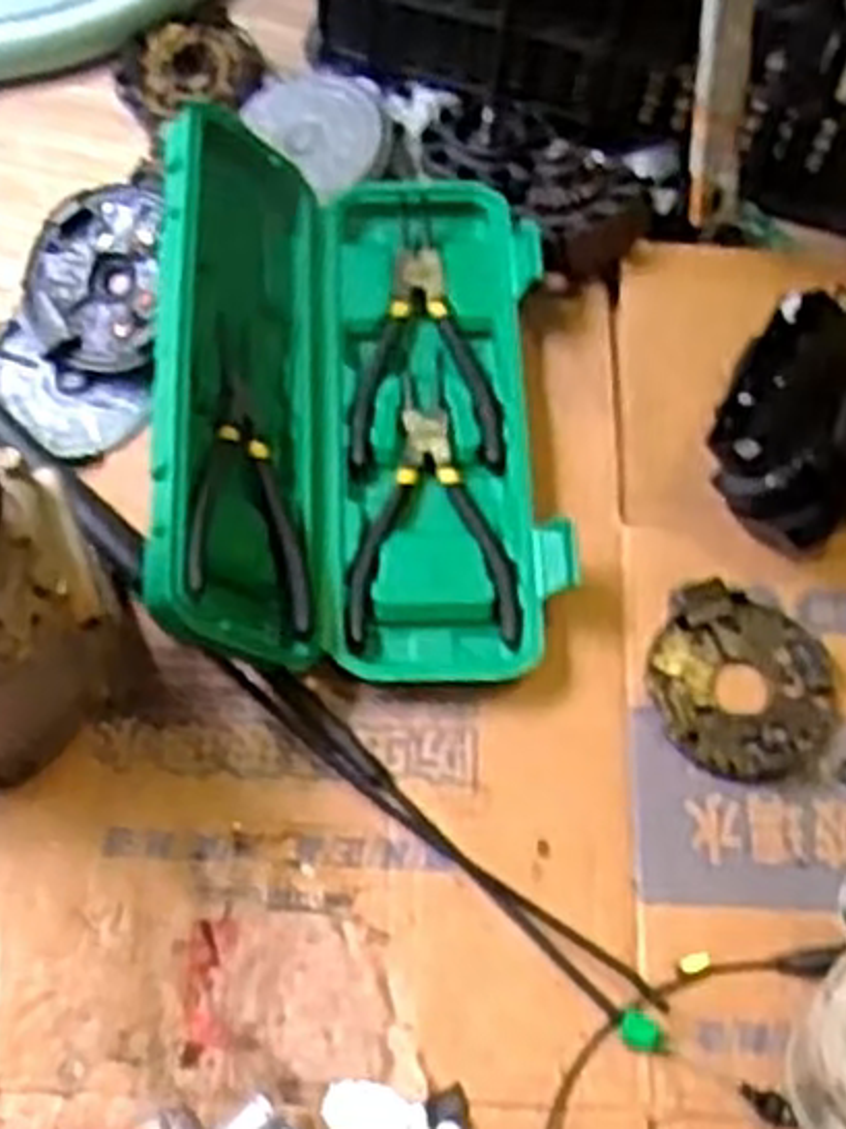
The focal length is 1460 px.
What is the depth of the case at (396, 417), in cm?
74.7
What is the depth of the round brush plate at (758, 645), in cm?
70.9
